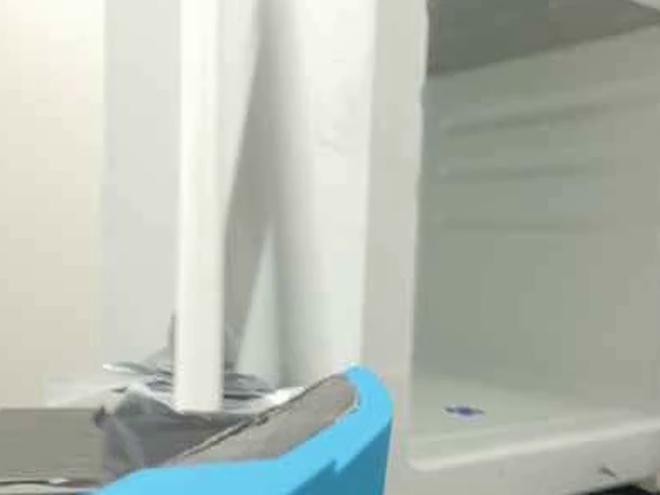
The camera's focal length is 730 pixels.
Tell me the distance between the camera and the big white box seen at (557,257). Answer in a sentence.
The depth at the big white box seen at (557,257) is 62.9 cm.

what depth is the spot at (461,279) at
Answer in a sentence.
Relative to the camera, the spot at (461,279) sits at a depth of 70.9 cm.

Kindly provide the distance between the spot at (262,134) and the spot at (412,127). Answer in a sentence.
The distance of the spot at (262,134) from the spot at (412,127) is about 9.5 cm.

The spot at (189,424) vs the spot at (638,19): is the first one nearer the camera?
yep

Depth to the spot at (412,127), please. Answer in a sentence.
The spot at (412,127) is at a depth of 36.2 cm.

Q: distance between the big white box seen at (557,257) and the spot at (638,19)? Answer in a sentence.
As the crow flies, the big white box seen at (557,257) to the spot at (638,19) is 18.5 cm.

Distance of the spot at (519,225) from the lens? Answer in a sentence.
Measured from the camera, the spot at (519,225) is 66.4 cm away.

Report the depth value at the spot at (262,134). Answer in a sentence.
The image puts the spot at (262,134) at a depth of 41.6 cm.

